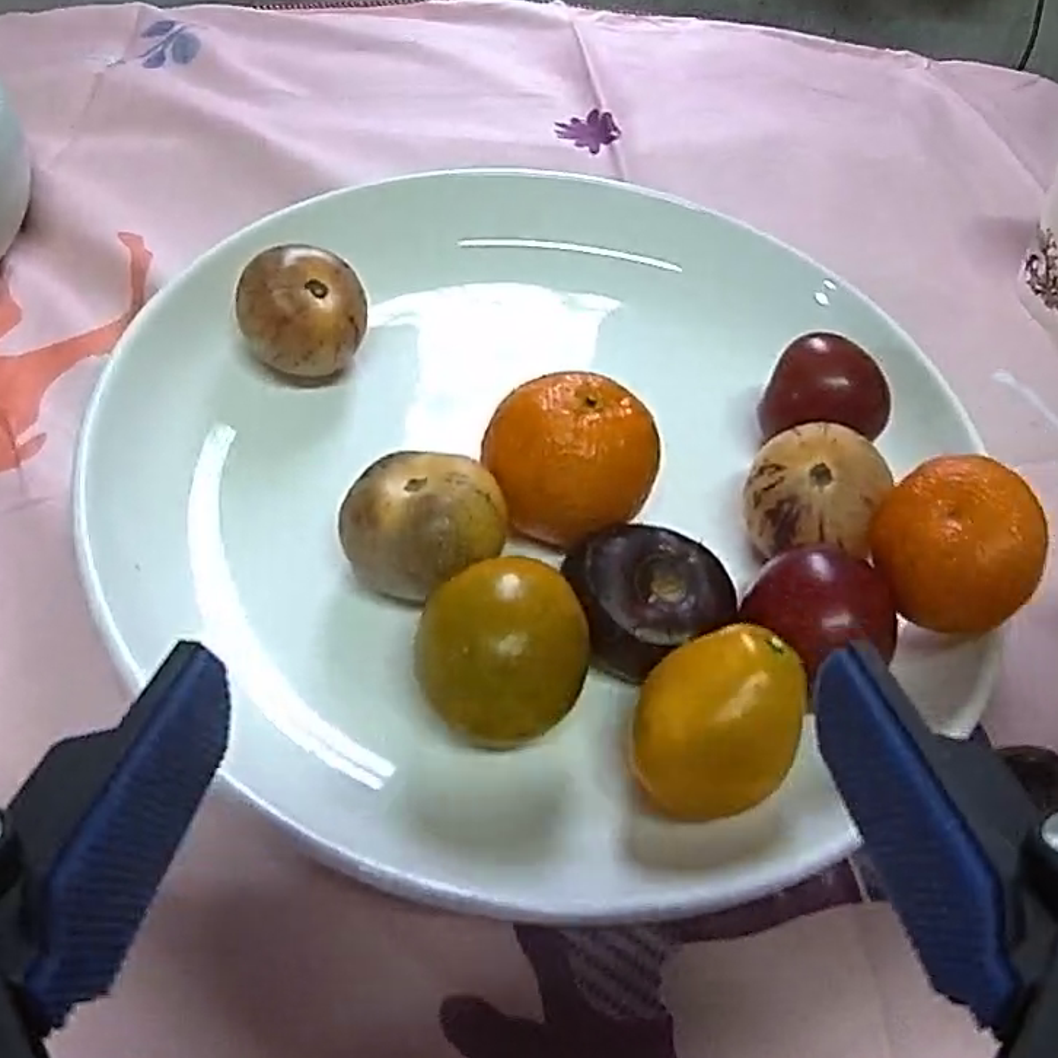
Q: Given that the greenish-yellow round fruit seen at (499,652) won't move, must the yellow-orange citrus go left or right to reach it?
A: Left.
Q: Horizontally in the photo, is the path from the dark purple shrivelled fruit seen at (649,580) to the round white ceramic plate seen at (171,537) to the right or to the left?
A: Left.
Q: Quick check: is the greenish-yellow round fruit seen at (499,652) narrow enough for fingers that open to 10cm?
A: Yes.
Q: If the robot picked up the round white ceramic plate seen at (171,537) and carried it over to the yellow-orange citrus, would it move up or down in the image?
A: Down.
